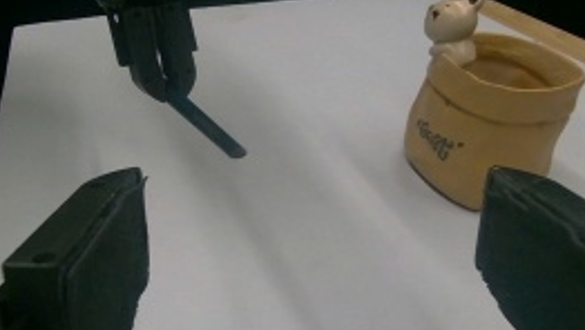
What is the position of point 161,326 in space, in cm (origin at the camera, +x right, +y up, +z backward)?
(-5.7, -7.1, -20.9)

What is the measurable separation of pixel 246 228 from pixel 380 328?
8.7 centimetres

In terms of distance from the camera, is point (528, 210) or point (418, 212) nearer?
point (528, 210)

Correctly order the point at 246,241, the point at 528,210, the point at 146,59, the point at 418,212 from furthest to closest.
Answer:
the point at 418,212, the point at 246,241, the point at 146,59, the point at 528,210

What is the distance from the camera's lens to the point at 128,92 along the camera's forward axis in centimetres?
37.7

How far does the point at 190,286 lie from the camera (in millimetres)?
227

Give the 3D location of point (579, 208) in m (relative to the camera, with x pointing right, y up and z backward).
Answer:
(0.046, -0.007, -0.080)

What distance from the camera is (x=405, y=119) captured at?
363 mm

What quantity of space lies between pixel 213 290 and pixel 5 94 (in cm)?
26.0

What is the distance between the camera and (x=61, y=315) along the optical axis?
0.200 ft

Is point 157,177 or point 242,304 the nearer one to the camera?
point 242,304

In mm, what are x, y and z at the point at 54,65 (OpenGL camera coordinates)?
(-206, 86, -409)

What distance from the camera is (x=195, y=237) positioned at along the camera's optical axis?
0.25 m

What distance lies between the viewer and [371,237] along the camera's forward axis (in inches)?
10.26

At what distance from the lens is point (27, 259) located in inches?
2.40

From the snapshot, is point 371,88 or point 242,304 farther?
point 371,88

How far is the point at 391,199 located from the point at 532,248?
20.6 cm

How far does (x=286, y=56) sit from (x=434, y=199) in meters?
0.22

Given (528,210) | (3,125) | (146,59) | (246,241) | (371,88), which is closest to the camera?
(528,210)

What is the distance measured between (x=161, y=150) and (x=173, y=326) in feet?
0.45

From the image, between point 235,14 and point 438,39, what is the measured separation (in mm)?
316

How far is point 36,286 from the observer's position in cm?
6.0

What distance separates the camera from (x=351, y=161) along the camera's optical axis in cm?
31.6
